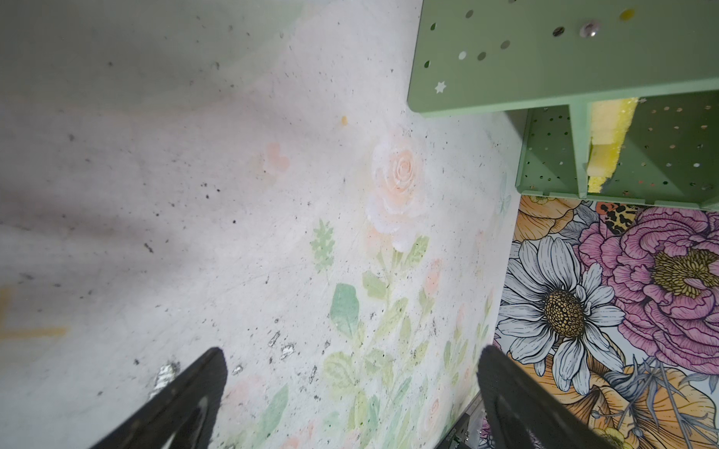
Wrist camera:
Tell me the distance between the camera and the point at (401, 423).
about 33.5 cm
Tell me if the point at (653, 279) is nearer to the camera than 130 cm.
yep
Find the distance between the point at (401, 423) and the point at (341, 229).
about 27.7 cm
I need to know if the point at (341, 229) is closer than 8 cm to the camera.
nope
